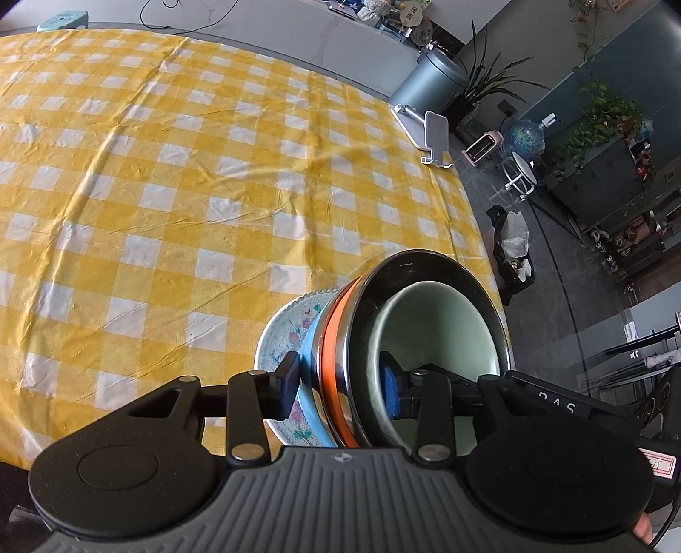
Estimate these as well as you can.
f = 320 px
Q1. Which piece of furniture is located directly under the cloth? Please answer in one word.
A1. Table

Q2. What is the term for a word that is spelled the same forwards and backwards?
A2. A palindrome

Q3. Would you say the yellow checked tablecloth located at (x=179, y=179) or the bin located at (x=430, y=77) is farther from the camera?
A3. the bin

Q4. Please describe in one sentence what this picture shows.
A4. A black gripper is positioned around a stack of nested bowls and a floral-patterned plate at the edge of a table covered with a yellow and white checked cloth, with plants and household items in the background.

Q5. What's the distance to point (x=567, y=158) from the camera position? I need it in inches.
A5. about 76.1 inches

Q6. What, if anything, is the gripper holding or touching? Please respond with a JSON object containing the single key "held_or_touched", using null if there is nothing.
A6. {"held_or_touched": "stack of nested bowls"}

